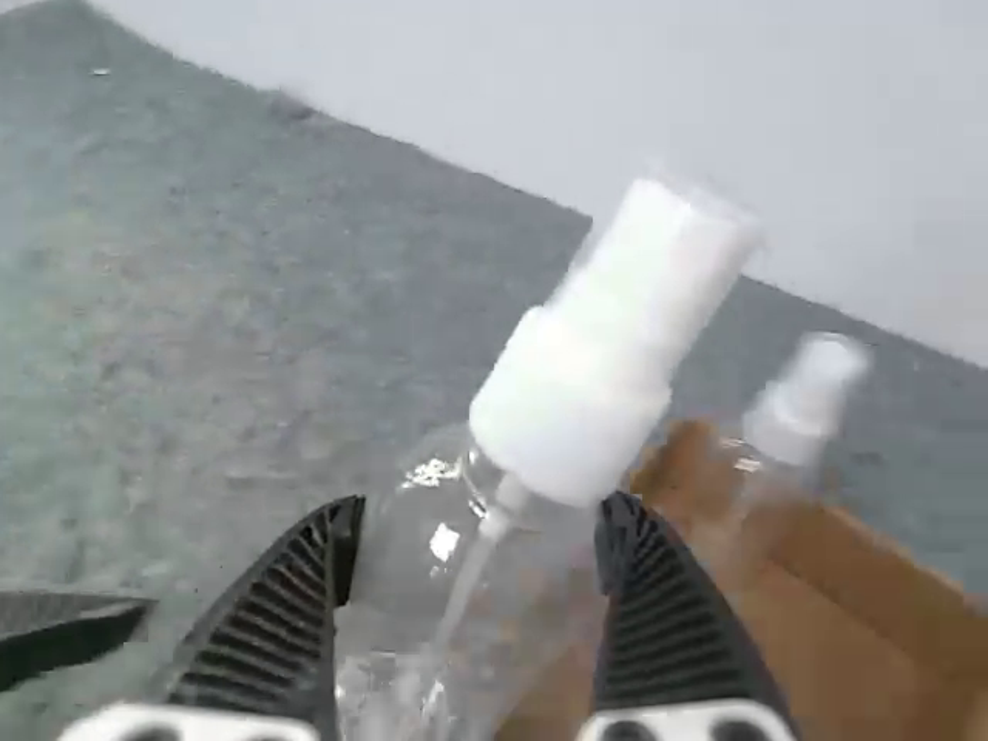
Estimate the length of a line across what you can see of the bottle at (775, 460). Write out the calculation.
Physical size ~ 3.7 cm
Edge pixels: (724, 435), (811, 478)
Size in the image = sqrt((811 - 724)**2 + (478 - 435)**2) = 97 px
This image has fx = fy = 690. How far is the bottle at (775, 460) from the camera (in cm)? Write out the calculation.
Distance = focal length * physical size / size in the image = 690 * 3.7 / 97 = 26.3 cm
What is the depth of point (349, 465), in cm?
37.0
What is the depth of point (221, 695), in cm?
7.9
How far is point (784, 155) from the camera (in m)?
0.426
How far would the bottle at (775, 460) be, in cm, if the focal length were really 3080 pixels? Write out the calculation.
Distance = focal length * physical size / size in the image = 3080 * 3.7 / 97 = 117.5 cm
